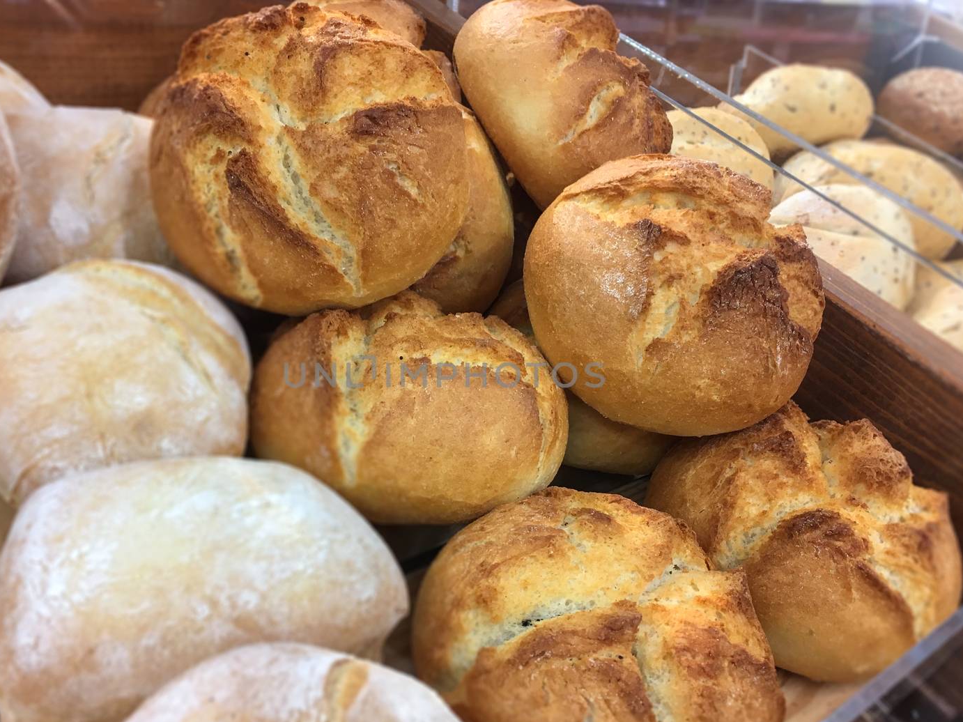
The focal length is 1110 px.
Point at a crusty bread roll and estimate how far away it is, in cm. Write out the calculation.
Location: (819, 539)
Edges: (685, 440), (935, 626)
Size in pixels = √((935 - 685)² + (626 - 440)²) = 312 px
Actual size ≈ 9.3 cm
Depth = focal length · actual size / size in pixels = 1110 · 9.3 / 312 = 33.1 cm
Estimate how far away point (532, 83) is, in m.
0.380
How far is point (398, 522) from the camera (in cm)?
35.0
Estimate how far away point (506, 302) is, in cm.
40.8
